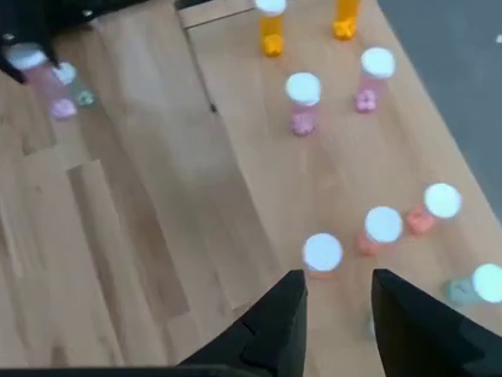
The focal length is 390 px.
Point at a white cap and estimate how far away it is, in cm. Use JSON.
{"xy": [322, 249], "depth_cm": 26.8}
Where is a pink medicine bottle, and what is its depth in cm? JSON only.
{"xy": [302, 86], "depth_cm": 30.4}
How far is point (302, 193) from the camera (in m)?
0.345
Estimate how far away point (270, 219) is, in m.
0.337
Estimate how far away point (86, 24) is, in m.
0.556
